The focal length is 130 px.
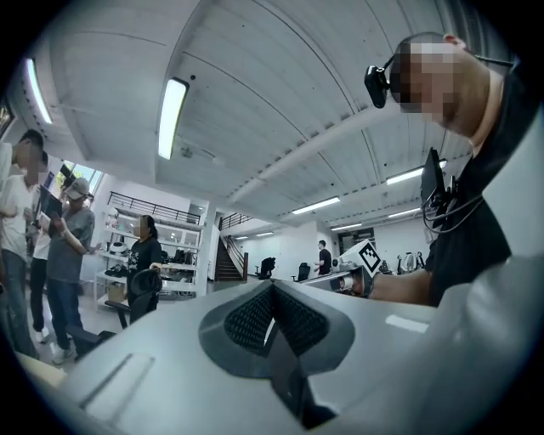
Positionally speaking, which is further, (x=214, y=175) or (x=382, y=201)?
(x=382, y=201)

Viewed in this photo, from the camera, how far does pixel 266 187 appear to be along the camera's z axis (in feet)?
9.374

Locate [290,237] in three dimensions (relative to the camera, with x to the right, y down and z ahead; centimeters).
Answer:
(71.4, 84.8, 487.0)

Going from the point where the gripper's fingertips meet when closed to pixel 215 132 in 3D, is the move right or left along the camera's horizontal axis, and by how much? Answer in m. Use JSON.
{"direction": "left", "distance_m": 0.782}

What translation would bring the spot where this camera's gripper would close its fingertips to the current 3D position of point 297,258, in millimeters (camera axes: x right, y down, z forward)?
(927, 1546, 4449)

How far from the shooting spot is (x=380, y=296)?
0.204m

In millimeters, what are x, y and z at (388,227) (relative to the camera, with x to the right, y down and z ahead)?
(4306, 438, 3800)

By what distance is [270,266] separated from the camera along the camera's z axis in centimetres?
438.8

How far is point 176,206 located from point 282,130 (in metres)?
7.255

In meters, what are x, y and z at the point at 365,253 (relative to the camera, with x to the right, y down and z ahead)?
(0.202, 0.082, 0.234)

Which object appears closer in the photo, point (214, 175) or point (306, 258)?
point (214, 175)

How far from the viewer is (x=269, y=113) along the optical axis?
1.298 metres

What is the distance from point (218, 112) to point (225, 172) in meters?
1.221

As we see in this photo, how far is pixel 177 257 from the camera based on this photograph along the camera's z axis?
523.5cm

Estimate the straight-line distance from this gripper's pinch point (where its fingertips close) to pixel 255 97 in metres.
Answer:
1.681

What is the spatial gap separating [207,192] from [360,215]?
4.923m

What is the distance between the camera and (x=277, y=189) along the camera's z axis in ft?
9.748

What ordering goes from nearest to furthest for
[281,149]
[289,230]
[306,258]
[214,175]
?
[281,149] → [214,175] → [306,258] → [289,230]

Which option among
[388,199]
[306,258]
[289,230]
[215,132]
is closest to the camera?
[215,132]

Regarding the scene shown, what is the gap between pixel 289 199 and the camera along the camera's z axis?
11.092 ft

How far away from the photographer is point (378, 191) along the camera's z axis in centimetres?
248.3

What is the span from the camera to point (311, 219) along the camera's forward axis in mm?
4462

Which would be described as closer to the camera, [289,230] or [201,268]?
[201,268]

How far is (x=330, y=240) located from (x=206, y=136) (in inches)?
195.96

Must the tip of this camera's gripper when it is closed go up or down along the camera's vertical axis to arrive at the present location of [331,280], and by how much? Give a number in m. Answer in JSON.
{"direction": "down", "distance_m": 0.070}

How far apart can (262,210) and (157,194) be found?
6.022 m

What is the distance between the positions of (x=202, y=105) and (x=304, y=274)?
5.150m
